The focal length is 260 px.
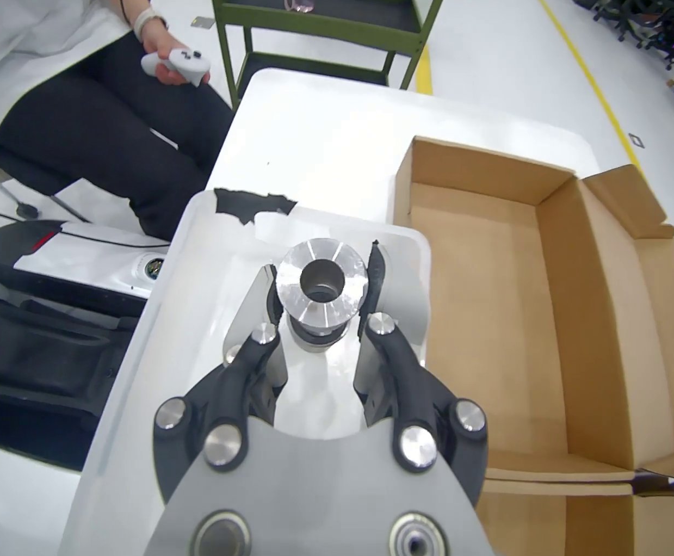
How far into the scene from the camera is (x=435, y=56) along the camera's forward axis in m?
1.387

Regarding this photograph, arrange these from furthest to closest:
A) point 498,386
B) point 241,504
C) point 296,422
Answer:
1. point 498,386
2. point 296,422
3. point 241,504

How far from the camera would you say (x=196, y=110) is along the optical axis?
498mm

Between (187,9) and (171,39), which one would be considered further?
(187,9)

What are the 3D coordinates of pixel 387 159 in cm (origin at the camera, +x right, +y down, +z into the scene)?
(6.9, -16.6, 35.7)

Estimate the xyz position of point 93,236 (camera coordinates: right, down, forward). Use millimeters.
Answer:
(-499, -84, 502)

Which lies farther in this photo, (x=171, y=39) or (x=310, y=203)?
(x=171, y=39)

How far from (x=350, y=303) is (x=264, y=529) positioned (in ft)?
0.240

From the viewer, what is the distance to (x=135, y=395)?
17.5cm

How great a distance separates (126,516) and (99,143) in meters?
0.532

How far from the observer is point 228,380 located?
2.88 inches

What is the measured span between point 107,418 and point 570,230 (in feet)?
1.503

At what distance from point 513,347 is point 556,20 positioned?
3.098 metres

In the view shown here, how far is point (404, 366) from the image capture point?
0.078 metres

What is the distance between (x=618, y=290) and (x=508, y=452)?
20.1 cm

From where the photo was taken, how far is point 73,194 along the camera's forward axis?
857mm

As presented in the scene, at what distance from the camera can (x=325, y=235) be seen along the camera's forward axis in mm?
229

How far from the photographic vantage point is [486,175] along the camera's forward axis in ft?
1.039

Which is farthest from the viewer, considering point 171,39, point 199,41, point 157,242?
point 199,41

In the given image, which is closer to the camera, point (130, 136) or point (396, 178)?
point (396, 178)

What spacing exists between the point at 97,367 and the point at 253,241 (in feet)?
1.692

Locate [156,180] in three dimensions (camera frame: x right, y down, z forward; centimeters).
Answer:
(-33.4, -17.9, 46.0)

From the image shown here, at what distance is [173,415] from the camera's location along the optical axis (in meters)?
0.068
